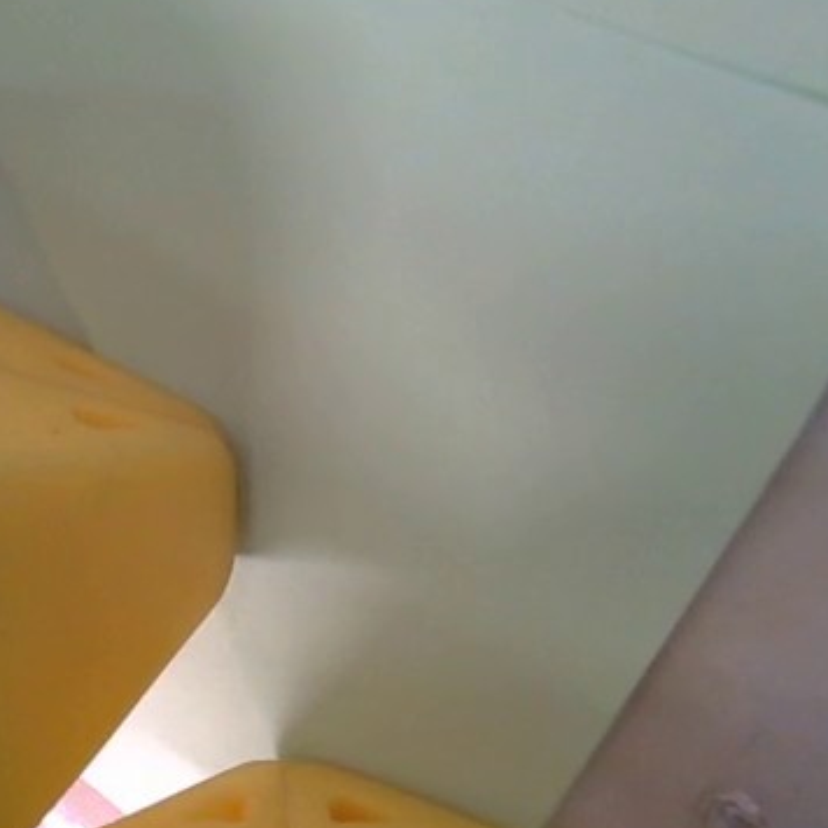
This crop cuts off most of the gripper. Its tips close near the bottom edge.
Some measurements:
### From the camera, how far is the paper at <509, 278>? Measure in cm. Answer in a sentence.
The depth is 6.5cm.

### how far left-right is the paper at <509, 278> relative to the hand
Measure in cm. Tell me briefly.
Looks like 1.5cm right.

